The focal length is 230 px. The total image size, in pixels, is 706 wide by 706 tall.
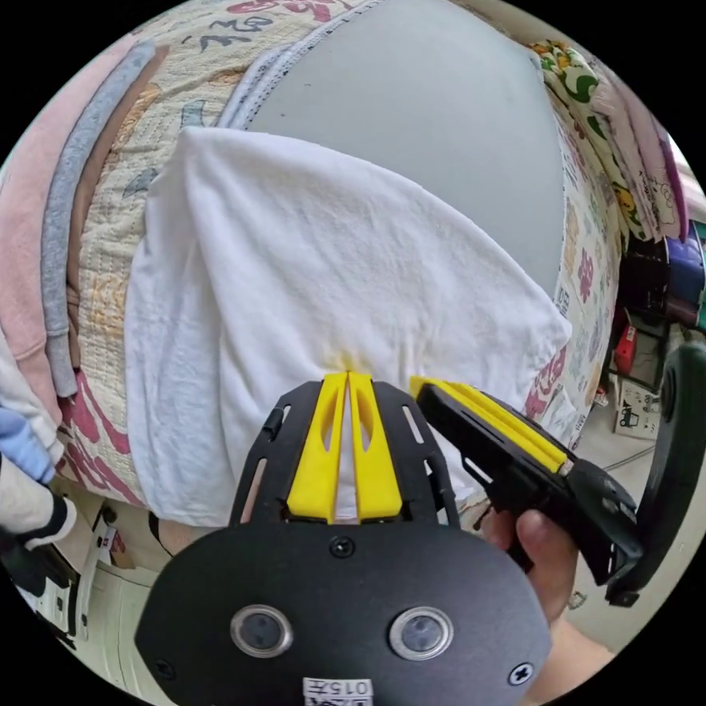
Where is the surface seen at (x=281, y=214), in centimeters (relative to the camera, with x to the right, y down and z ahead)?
(-4.2, -8.3, 11.6)

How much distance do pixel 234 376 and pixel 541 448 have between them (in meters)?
0.178

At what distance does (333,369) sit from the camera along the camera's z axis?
157 millimetres

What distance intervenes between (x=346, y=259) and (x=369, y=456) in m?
0.116

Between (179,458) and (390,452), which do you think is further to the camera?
(179,458)

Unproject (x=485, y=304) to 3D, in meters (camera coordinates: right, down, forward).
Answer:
(0.124, -0.047, 0.188)

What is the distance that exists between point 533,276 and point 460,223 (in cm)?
15.6

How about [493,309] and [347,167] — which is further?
[493,309]

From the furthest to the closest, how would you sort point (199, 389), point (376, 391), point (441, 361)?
point (441, 361), point (199, 389), point (376, 391)

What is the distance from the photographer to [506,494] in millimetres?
75

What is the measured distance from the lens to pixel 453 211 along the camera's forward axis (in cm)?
15.0

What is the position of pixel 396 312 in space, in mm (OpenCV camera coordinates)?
(31, -29, 161)

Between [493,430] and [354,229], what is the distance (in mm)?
137

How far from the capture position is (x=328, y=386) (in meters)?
0.110

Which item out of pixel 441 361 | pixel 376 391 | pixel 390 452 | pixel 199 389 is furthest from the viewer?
pixel 441 361

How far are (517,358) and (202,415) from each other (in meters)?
0.320

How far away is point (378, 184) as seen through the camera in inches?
4.90

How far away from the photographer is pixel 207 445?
142 mm

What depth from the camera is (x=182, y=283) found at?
11.6 cm

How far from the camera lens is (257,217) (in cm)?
11.2

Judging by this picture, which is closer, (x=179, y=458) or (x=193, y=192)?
(x=193, y=192)

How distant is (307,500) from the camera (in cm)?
5.8

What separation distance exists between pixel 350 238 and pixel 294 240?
0.035 meters
